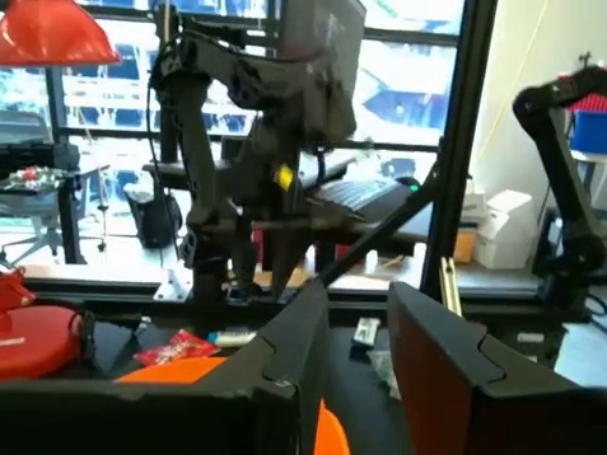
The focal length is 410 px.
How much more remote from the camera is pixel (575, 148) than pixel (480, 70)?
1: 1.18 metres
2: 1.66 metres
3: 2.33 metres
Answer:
2
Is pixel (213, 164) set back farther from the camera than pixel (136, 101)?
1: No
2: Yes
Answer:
1
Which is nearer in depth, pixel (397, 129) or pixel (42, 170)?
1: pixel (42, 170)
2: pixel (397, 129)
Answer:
1
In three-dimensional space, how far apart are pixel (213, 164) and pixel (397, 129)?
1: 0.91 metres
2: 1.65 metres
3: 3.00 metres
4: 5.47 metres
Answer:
3
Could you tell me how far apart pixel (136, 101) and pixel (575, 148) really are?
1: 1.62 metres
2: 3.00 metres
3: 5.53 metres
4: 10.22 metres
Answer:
2
